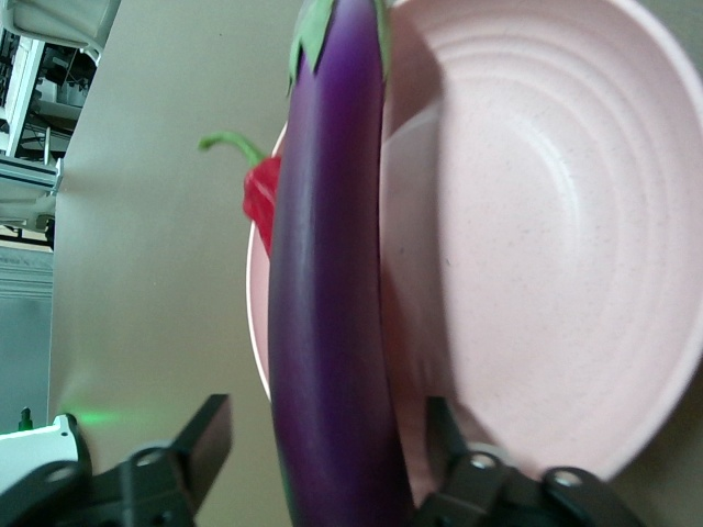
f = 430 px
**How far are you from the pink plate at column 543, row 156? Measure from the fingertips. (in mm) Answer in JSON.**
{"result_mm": 127}

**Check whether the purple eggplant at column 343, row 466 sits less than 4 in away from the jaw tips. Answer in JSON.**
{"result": true}

